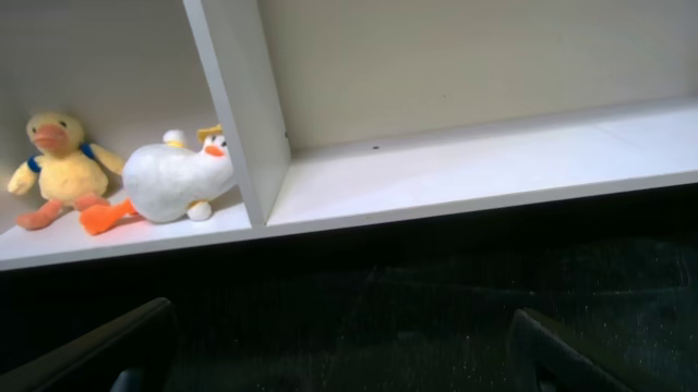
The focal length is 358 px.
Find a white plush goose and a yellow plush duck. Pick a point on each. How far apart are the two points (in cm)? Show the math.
White plush goose: pixel (169, 185), depth ≈ 32.8 cm
Yellow plush duck: pixel (57, 168), depth ≈ 39.6 cm
Difference across the image ≈ 16.1 cm
Depth difference = 39.6 - 32.8 = 6.8 cm
Total distance = √(difference across the image² + depth difference²) = √(16.1² + 6.8²) = 17.5 cm
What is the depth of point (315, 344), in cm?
31.9
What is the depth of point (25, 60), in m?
0.397
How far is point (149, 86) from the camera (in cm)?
41.6
